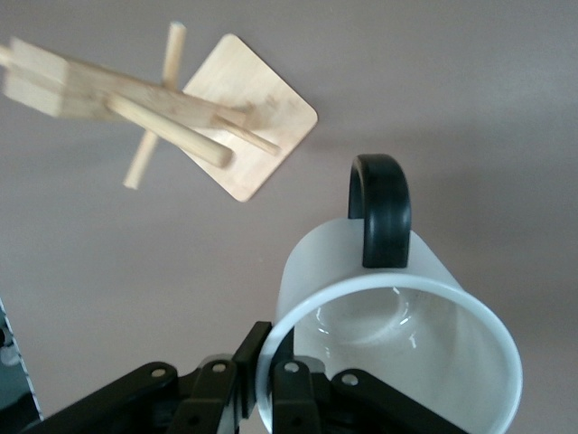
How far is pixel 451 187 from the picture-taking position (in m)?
0.466

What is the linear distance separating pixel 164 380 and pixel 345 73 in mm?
430

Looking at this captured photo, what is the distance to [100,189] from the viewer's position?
521 mm

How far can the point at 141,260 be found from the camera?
1.772 feet

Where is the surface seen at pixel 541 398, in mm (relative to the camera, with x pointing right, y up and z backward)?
(373, -265, -519)

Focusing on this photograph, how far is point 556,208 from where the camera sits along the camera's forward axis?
0.458 metres

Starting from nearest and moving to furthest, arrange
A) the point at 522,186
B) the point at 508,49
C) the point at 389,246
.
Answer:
the point at 389,246
the point at 508,49
the point at 522,186

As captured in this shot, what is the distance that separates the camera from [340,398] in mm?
105

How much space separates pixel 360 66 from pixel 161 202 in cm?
33.5

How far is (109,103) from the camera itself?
18.1cm

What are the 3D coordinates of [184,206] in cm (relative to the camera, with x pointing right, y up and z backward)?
(-15.7, 2.1, -51.3)

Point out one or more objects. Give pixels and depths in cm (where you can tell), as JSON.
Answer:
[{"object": "cup", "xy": [397, 353], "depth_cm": 19.1}, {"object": "wooden rack", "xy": [172, 114]}]

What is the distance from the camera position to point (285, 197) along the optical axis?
0.493 meters

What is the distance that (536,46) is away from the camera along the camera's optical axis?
1.376 ft

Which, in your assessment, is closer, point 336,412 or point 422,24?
point 336,412

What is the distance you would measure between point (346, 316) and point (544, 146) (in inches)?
15.92

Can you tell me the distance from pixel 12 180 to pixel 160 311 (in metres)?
0.304

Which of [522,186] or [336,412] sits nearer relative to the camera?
[336,412]
